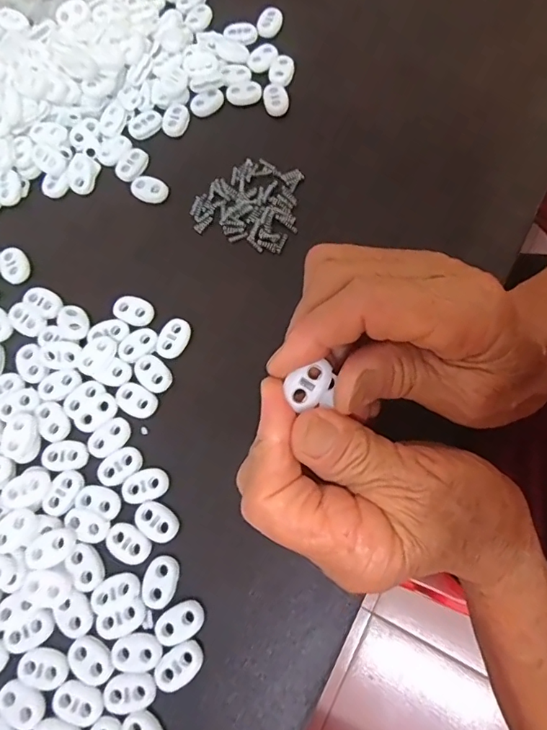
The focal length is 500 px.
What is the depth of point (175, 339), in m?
0.272
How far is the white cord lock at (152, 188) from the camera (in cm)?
30.4
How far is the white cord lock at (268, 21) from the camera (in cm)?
33.8
